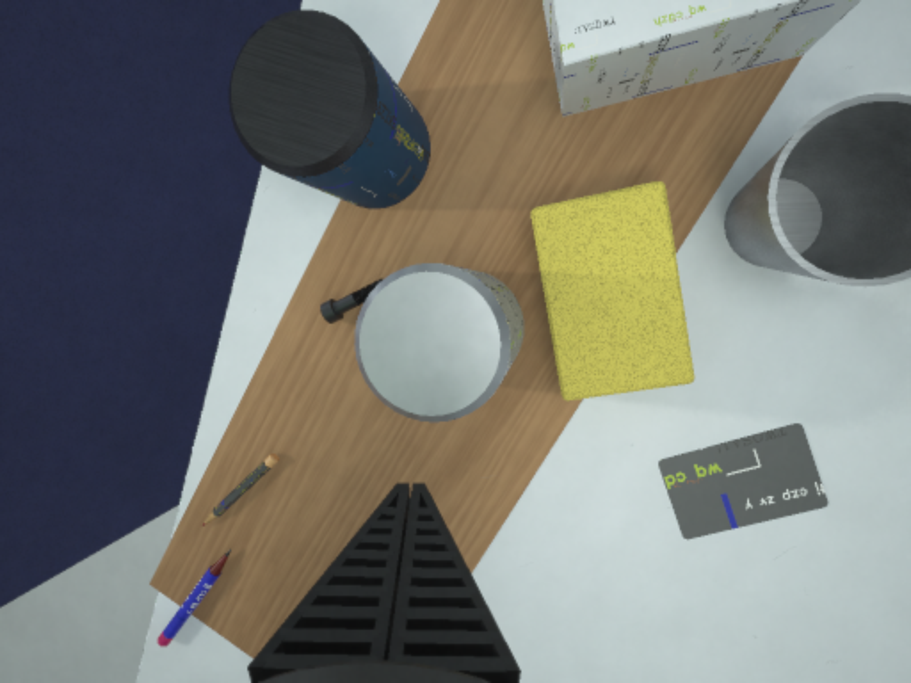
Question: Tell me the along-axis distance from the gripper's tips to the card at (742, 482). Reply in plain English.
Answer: The approach-axis offset between the TCP and the card at (742, 482) is 0.132m.

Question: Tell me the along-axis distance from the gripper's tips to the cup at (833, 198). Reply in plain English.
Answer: The approach-axis offset between the TCP and the cup at (833, 198) is 0.173m.

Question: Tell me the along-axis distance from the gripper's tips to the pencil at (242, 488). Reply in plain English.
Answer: The approach-axis offset between the TCP and the pencil at (242, 488) is 0.176m.

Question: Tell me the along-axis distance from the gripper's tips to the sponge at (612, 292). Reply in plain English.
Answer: The approach-axis offset between the TCP and the sponge at (612, 292) is 0.159m.

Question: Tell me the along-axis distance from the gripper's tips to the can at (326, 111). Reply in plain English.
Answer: The approach-axis offset between the TCP and the can at (326, 111) is 0.144m.

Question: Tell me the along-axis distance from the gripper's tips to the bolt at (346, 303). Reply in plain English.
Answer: The approach-axis offset between the TCP and the bolt at (346, 303) is 0.205m.

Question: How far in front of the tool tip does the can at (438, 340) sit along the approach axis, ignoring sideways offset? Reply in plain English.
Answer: Looking down the gripper's axis, the fingertips are behind the can at (438, 340) by 0.097m.

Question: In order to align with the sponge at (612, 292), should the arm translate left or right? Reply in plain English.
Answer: Relative to the end effector, the sponge at (612, 292) falls on the right.

